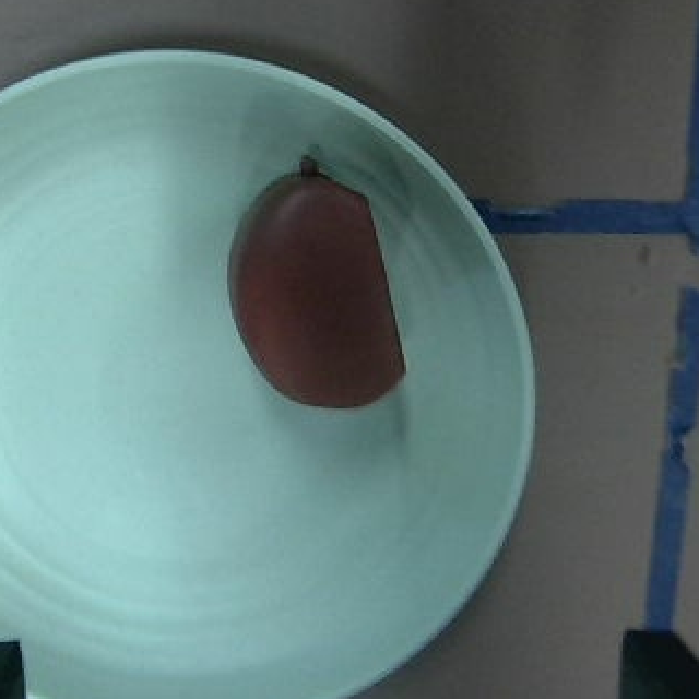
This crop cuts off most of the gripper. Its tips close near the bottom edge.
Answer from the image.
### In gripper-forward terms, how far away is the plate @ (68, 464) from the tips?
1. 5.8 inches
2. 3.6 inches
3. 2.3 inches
1. 5.8 inches

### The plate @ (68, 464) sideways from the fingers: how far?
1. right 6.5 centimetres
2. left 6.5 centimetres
2. left 6.5 centimetres

